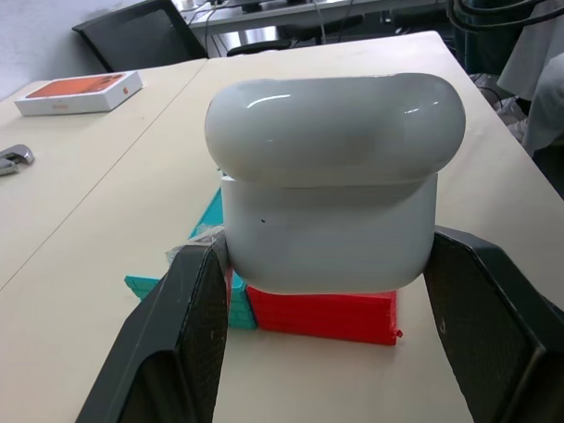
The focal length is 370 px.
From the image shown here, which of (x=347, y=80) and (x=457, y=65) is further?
(x=457, y=65)

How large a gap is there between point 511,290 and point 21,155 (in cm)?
55.7

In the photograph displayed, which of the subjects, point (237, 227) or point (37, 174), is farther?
point (37, 174)

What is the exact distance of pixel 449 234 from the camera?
8.6cm

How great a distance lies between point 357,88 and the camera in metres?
0.071

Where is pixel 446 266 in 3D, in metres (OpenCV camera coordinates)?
(0.038, 0.013, 0.084)

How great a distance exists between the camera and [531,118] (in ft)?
3.754

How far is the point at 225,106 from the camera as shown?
0.239 feet

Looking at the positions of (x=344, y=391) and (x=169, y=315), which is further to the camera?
(x=344, y=391)

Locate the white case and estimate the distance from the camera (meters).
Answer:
(333, 182), 0.076 meters

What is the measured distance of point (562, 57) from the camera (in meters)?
0.959

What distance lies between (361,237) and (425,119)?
1.15 inches

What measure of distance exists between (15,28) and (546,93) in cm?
135.6

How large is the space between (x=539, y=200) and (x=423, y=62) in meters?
0.346

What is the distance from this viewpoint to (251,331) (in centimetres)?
21.1

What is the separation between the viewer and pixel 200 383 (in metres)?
0.066

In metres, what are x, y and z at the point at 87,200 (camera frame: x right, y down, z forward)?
(-0.199, -0.011, 0.373)

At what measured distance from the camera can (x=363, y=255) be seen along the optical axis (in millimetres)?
85
